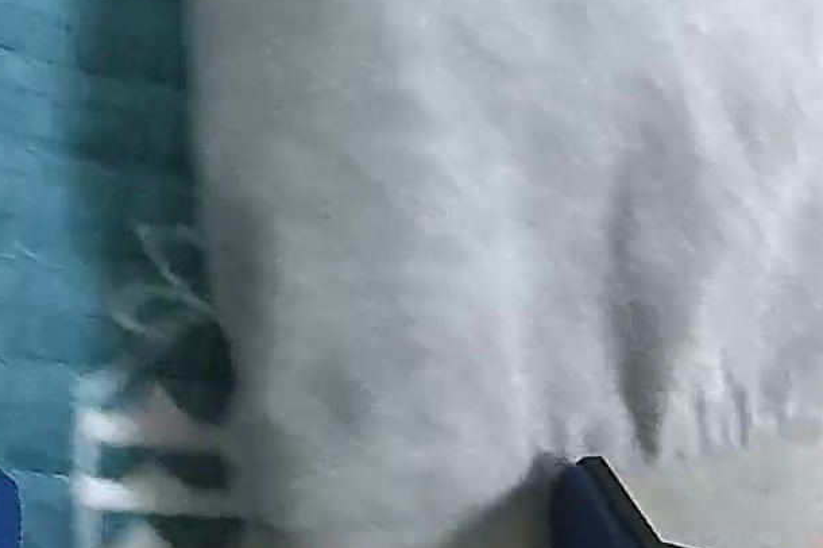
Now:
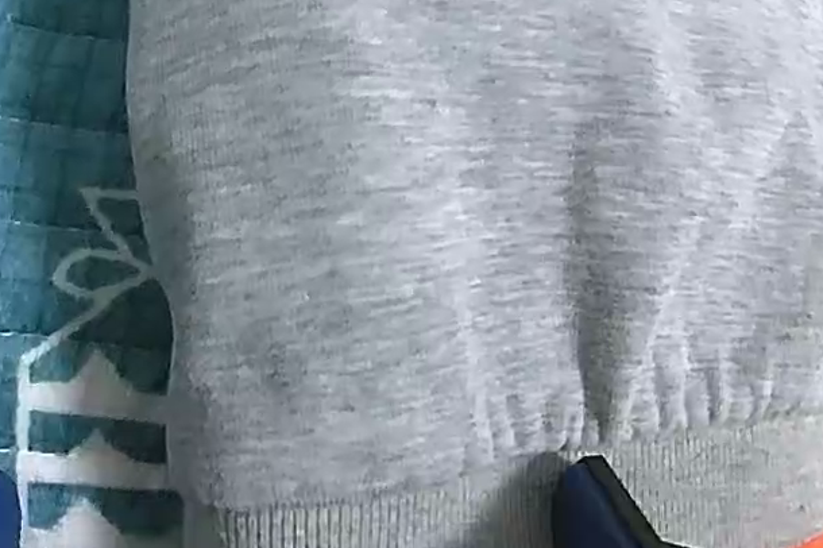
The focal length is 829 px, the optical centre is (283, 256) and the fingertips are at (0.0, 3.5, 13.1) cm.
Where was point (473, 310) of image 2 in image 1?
[523, 344]
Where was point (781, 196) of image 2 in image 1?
[803, 233]
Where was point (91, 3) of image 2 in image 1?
[147, 49]
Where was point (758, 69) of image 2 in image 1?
[782, 116]
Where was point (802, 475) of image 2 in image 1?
[818, 494]
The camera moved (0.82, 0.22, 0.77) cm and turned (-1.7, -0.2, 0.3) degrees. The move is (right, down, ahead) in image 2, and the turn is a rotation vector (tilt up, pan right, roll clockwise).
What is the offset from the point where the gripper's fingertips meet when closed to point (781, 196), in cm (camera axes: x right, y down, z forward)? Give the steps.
Same point in image 1: (803, 233)
Lens distortion: too large to triangulate
Depth ≈ 13.6 cm
Right of the camera ≈ 9.4 cm
Down from the camera ≈ -1.1 cm
Offset = (right, down, depth) − fingertips = (9.4, -1.1, 13.6) − (0.0, 3.5, 13.1) = (9.4, -4.6, 0.5) cm
Between the fingers? no
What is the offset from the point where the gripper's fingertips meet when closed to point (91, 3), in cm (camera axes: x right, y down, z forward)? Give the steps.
Same point in image 1: (147, 49)
Lens distortion: too large to triangulate
Depth ≈ 13.6 cm
Right of the camera ≈ -3.3 cm
Down from the camera ≈ -4.4 cm
Offset = (right, down, depth) − fingertips = (-3.3, -4.4, 13.6) − (0.0, 3.5, 13.1) = (-3.3, -7.9, 0.5) cm
Between the fingers? no
